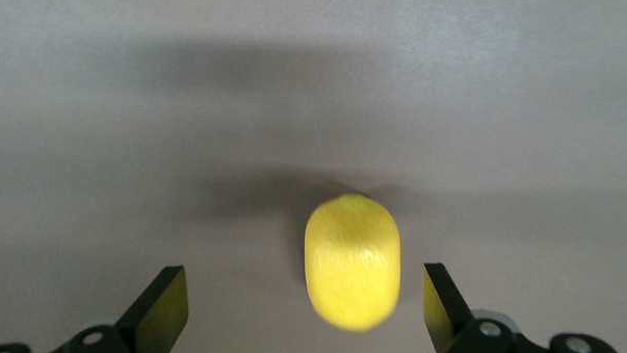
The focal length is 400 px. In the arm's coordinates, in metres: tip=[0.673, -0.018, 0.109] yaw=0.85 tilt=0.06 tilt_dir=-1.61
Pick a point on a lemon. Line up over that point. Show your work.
Lemon: pixel (351, 236)
Spot straight below the gripper: (323, 185)
Error right in the picture ≈ 0.020 m
Error up in the picture ≈ -0.013 m
Picture right, in the arm's axes = (cos(yaw), sin(yaw)) = (cos(0.85), sin(0.85)) = (0.660, 0.751)
Picture up, in the arm's axes = (-sin(yaw), cos(yaw)) = (-0.751, 0.660)
Move = error right × picture right + error up × picture up = 0.020 × (0.660, 0.751) + (-0.013) × (-0.751, 0.660) = (0.023, 0.006) m
Target = tip + move = (0.673, -0.018) + (0.023, 0.006) = (0.696, -0.012) m
Length of the move = √(0.023² + 0.006²) = 0.024 m
Lined up before moving (within 0.02 m)? 0.024 ≥ 0.02, so no
